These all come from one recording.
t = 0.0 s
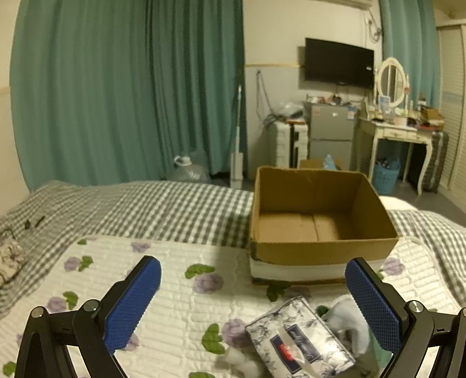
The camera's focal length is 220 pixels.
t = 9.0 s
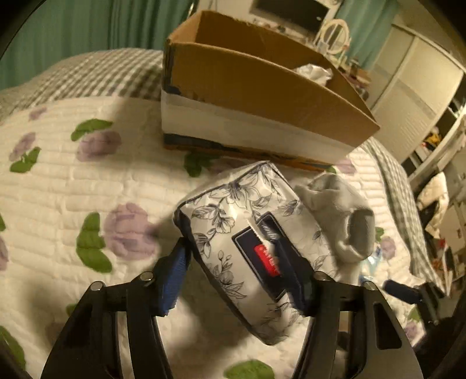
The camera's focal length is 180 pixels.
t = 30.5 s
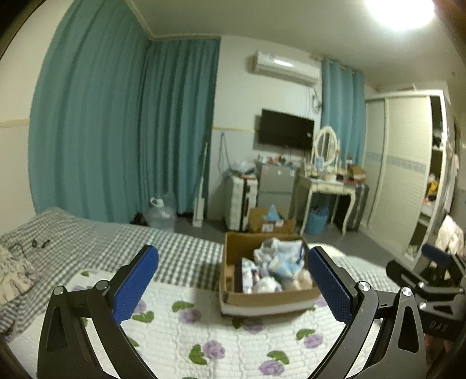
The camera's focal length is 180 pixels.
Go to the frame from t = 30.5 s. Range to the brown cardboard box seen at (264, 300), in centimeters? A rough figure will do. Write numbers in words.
Twenty-nine centimetres

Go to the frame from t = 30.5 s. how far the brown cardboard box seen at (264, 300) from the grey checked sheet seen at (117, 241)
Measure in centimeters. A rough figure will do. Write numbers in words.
Forty-six centimetres

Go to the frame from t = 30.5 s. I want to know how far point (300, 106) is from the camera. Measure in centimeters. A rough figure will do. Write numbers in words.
Two hundred one centimetres

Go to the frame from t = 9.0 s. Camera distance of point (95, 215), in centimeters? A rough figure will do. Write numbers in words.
Eleven centimetres

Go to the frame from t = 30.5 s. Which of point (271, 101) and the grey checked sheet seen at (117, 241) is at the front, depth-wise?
The grey checked sheet seen at (117, 241)

